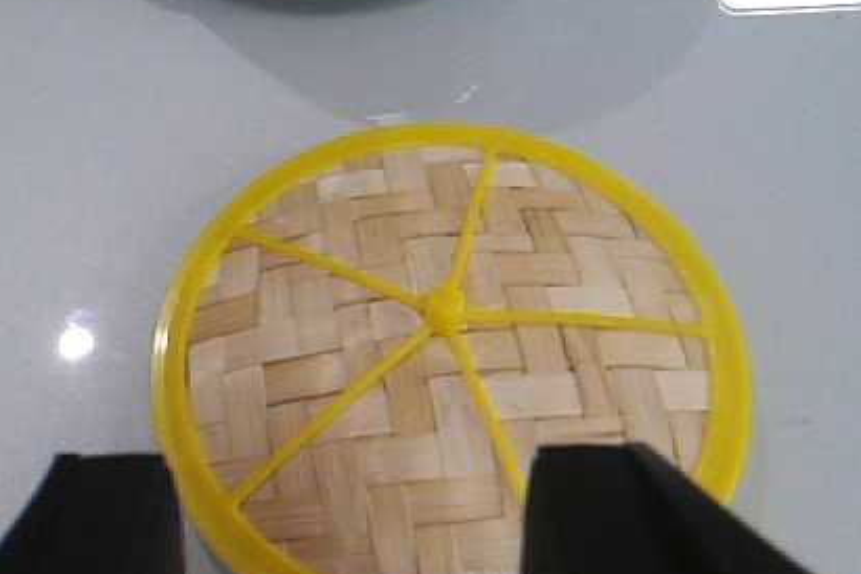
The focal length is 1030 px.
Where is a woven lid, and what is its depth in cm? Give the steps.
Pixel: (424, 302)
Edges: (223, 557), (654, 204)
Apparent size = √((654 − 223)² + (557 − 204)²) = 557 px
Actual size ≈ 22.0 cm
Distance from the camera = focal length × actual size / apparent size = 1030 × 22.0 / 557 = 40.7 cm
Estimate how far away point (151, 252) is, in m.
0.445
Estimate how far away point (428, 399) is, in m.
0.360
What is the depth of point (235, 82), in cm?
49.7
